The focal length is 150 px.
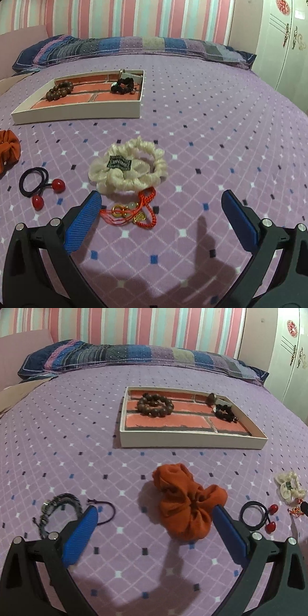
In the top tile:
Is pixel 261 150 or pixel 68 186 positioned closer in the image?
pixel 68 186

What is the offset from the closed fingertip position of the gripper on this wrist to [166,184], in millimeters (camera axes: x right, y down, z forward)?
(8, 0, 32)

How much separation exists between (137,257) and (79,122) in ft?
0.786

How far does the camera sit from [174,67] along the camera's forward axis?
1.886 feet

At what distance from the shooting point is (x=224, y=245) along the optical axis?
0.109m

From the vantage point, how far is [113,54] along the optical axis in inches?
33.31

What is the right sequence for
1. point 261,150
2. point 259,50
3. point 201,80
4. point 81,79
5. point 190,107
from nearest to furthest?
point 261,150 < point 190,107 < point 81,79 < point 201,80 < point 259,50

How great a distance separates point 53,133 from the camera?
0.717 ft

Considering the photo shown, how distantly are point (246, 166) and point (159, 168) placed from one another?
0.134 m

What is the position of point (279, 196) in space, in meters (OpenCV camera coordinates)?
(0.177, 0.062, 0.144)

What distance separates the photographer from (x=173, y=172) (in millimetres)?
175

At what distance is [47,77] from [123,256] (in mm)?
832

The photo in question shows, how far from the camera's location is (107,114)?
250mm

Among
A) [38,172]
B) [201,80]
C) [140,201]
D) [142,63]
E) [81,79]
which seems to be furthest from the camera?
[142,63]

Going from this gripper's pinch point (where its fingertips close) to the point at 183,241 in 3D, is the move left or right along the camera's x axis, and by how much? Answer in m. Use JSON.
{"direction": "right", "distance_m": 0.020}

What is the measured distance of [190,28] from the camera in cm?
115.6

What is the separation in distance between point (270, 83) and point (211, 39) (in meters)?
0.844

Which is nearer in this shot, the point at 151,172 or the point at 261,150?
the point at 151,172

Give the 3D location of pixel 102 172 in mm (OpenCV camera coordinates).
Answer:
(-58, 20, 155)

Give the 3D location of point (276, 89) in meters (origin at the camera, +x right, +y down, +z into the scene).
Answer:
(1.270, -0.672, 1.010)

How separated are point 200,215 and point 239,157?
0.398ft

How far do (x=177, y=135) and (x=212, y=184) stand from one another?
0.325ft

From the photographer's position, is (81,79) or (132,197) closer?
(132,197)

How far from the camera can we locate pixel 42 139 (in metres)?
0.205

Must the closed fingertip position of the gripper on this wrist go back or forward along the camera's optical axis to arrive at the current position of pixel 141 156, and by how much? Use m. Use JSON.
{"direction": "forward", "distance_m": 0.045}

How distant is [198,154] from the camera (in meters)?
0.200

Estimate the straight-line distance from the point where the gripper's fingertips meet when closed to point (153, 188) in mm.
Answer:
20
